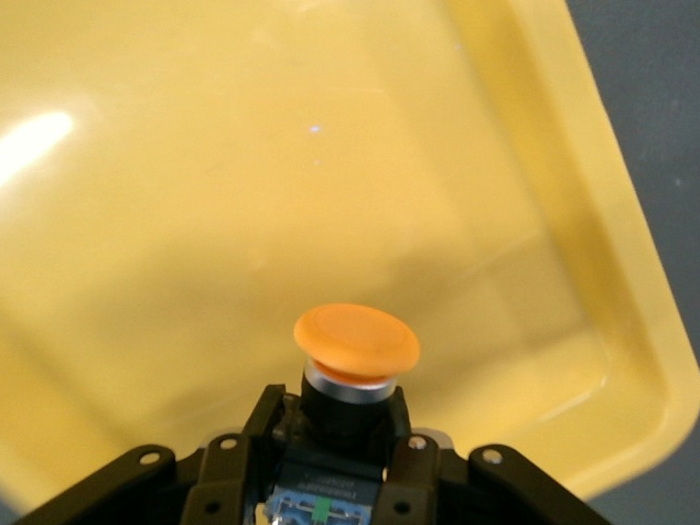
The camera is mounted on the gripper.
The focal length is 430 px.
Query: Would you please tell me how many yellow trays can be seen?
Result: There is one yellow tray.
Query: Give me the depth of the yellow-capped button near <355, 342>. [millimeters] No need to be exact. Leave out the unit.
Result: 121
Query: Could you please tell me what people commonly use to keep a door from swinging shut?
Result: A doorstop
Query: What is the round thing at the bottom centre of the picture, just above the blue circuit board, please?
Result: An orange suction cup
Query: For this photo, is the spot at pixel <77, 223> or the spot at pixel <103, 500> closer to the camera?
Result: spot at pixel <103, 500>
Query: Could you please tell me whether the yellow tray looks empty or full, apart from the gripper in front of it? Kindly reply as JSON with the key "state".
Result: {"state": "empty"}
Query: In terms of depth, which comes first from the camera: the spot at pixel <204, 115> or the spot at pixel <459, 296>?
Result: spot at pixel <204, 115>
